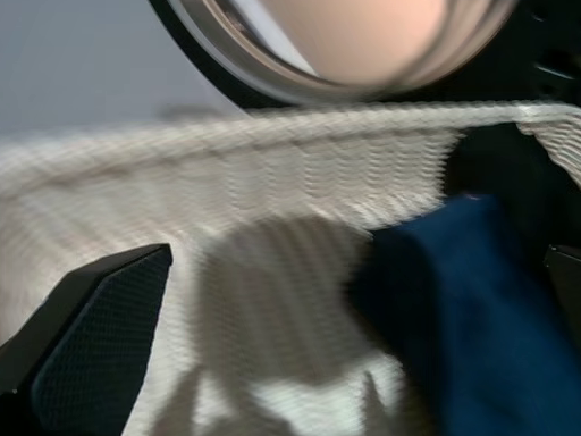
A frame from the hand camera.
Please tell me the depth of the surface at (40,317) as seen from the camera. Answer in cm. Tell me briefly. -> Relative to the camera, the surface at (40,317) sits at a depth of 7.6 cm.
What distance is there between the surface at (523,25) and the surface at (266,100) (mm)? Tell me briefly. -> Between the surface at (523,25) and the surface at (266,100), the distance is 204 mm.
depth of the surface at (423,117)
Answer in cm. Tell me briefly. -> From the viewpoint of this photo, the surface at (423,117) is 25.2 cm away.
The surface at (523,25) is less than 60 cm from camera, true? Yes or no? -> Yes.
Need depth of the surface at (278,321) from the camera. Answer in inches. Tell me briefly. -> The surface at (278,321) sits 9.6 in from the camera.
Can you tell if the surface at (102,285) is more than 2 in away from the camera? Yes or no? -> Yes.
